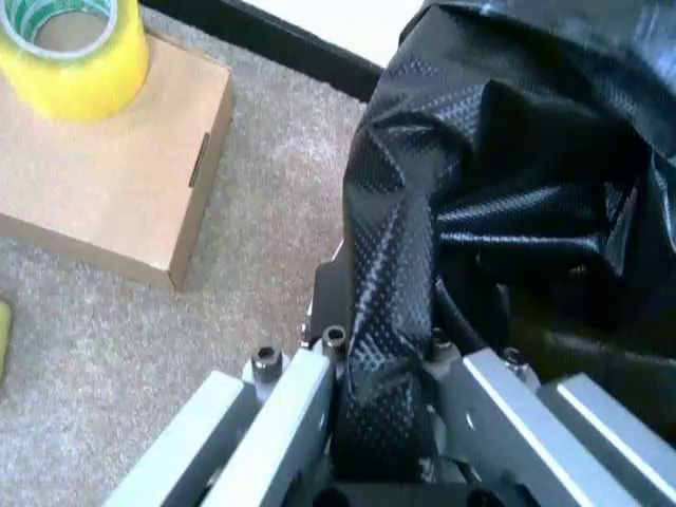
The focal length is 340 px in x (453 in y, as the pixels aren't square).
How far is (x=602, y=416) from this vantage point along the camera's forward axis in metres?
0.072

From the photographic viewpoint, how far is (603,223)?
0.463ft

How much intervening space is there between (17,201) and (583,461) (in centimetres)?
38.4

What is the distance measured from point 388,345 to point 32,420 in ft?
1.148

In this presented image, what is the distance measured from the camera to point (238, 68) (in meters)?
0.441

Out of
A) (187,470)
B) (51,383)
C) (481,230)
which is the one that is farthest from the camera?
(51,383)

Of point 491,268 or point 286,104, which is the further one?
point 286,104

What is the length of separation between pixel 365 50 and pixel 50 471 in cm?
45.4

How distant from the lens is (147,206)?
31.2 centimetres

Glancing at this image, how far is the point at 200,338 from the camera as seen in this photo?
348 mm

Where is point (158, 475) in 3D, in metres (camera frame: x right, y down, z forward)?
(-0.032, 0.030, 0.061)

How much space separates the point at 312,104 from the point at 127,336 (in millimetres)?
300

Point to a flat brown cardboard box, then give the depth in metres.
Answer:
(117,190), 0.308 metres

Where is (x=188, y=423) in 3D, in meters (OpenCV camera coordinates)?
(-0.031, 0.026, 0.071)

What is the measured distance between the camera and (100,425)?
0.999 ft

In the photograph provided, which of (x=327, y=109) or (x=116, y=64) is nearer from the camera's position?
(x=116, y=64)

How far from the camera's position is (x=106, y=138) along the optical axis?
31.6 centimetres

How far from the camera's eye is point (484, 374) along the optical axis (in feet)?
0.259
